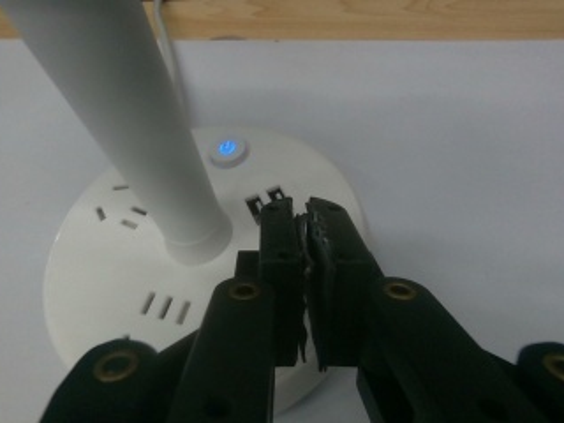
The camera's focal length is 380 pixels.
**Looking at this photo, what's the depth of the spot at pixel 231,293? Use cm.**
I'd estimate 7.2 cm.

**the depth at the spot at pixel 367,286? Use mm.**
About 76 mm from the camera.

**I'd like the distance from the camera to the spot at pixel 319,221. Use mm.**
I'd estimate 94 mm.

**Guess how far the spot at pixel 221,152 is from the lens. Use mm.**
Somewhere near 154 mm.

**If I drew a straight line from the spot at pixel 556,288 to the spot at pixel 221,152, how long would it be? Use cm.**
Estimated: 13.7 cm.

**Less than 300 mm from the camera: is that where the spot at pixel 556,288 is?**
yes

